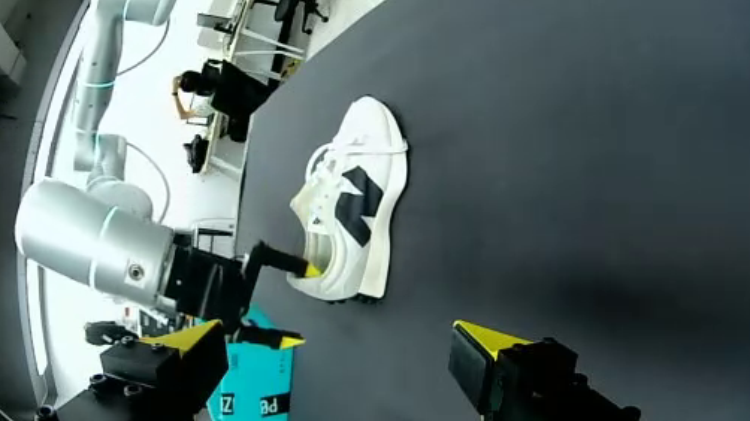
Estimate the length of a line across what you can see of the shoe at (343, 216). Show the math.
Physical size ~ 28.1 cm
Edges: (327, 301), (367, 97)
Size in the image = sqrt((367 - 327)**2 + (301 - 97)**2) = 208 px
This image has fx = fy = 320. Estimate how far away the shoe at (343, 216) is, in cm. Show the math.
Depth = focal length * physical size / size in the image = 320 * 28.1 / 208 = 43.2 cm
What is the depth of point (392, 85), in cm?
46.1
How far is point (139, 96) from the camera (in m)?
2.790
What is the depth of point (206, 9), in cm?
311.7
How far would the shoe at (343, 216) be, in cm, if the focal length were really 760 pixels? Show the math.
Depth = focal length * physical size / size in the image = 760 * 28.1 / 208 = 102.7 cm
